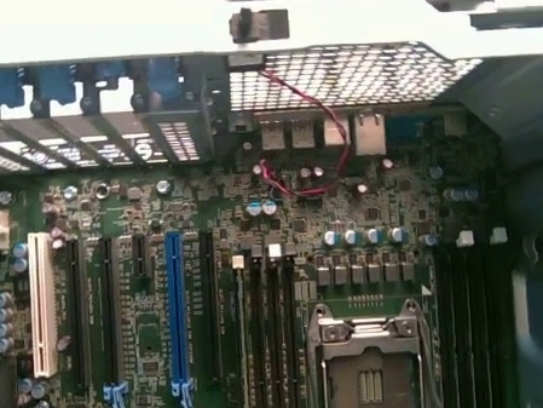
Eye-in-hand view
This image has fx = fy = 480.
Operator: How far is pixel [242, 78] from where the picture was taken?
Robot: 218mm
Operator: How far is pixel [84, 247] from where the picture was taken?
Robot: 286mm
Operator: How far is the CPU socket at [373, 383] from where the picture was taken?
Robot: 289mm
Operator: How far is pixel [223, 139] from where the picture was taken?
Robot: 297mm
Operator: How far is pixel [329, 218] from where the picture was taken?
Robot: 301mm
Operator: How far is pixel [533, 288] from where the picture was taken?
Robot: 290mm
